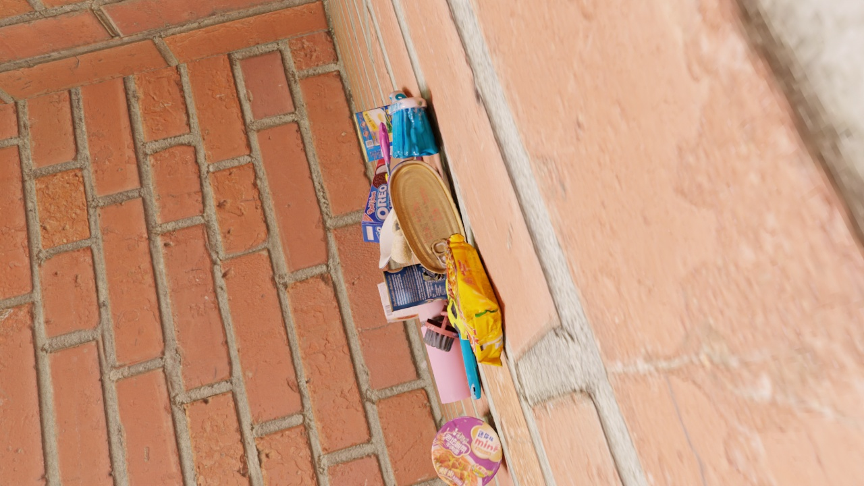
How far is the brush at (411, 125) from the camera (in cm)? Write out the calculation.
Edge pixels: (403, 91), (403, 159)
Physical size across the line of sight ≈ 9.7 cm
Size in the image = 159 − 91 = 68 px
Focal length ≈ 620 px
Distance from the camera = focal length × physical size ÷ size in the image = 620 × 9.7 ÷ 68 = 88.4 cm
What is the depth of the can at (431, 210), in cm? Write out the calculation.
Edge pixels: (400, 162), (444, 273)
Physical size across the line of sight ≈ 15.1 cm
Size in the image = √((444 − 400)² + (273 − 162)²) = 119 px
Distance from the camera = focal length × physical size ÷ size in the image = 620 × 15.1 ÷ 119 = 78.7 cm
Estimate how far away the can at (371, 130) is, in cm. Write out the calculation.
Edge pixels: (370, 109), (382, 158)
Physical size across the line of sight ≈ 9.7 cm
Size in the image = √((382 − 370)² + (158 − 109)²) = 50 px
Distance from the camera = focal length × physical size ÷ size in the image = 620 × 9.7 ÷ 50 = 120.3 cm
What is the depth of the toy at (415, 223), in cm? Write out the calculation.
Edge pixels: (426, 163), (426, 268)
Physical size across the line of sight ≈ 15.2 cm
Size in the image = 268 − 163 = 105 px
Distance from the camera = focal length × physical size ÷ size in the image = 620 × 15.2 ÷ 105 = 89.8 cm
